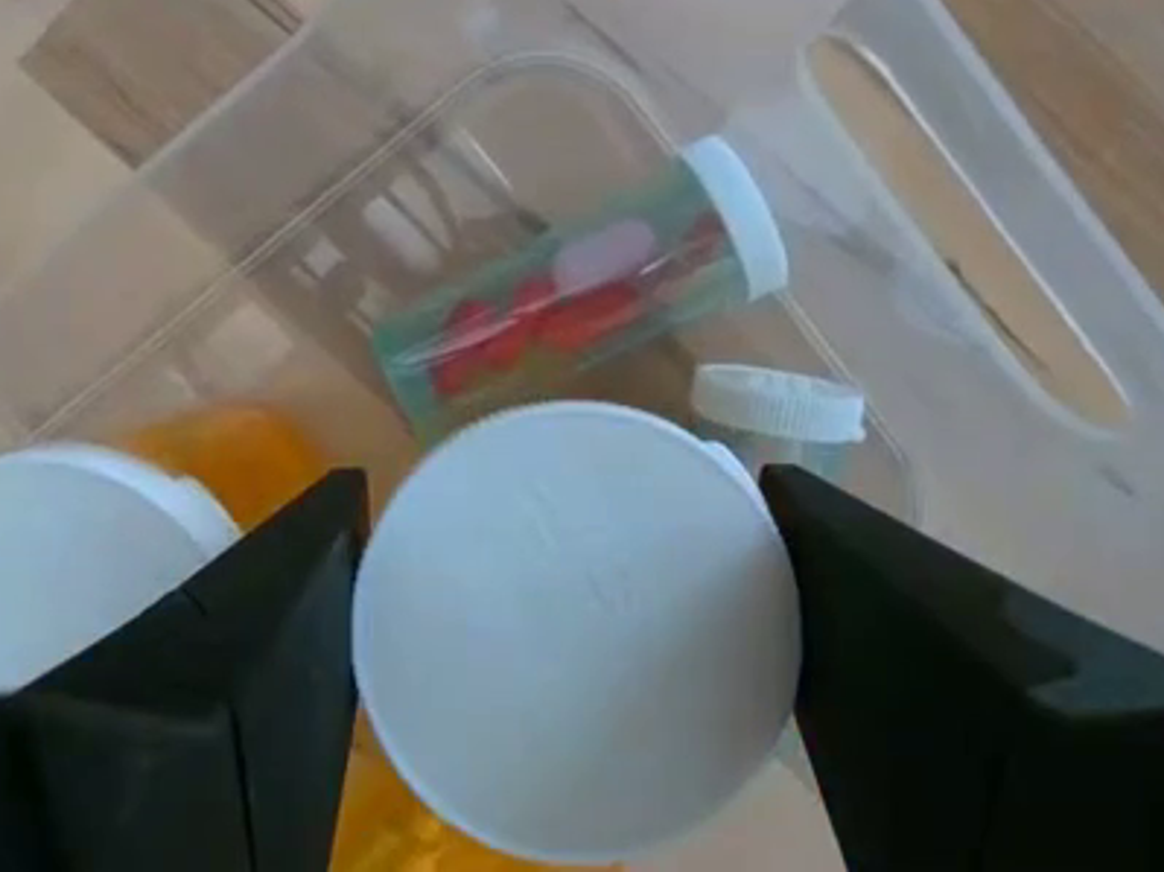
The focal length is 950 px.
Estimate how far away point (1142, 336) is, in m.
0.165
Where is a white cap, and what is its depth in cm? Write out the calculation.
Pixel: (710, 156)
Edges: (704, 137), (777, 289)
Size in the image = √((777 − 704)² + (289 − 137)²) = 169 px
Physical size ≈ 2.8 cm
Distance = focal length × physical size ÷ size in the image = 950 × 2.8 ÷ 169 = 15.7 cm
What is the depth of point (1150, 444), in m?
0.167
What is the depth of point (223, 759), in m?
0.062
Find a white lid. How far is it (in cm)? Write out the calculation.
Pixel: (573, 637)
Edges: (354, 632), (797, 632)
Size in the image = 797 − 354 = 443 px
Physical size ≈ 4.1 cm
Distance = focal length × physical size ÷ size in the image = 950 × 4.1 ÷ 443 = 8.8 cm
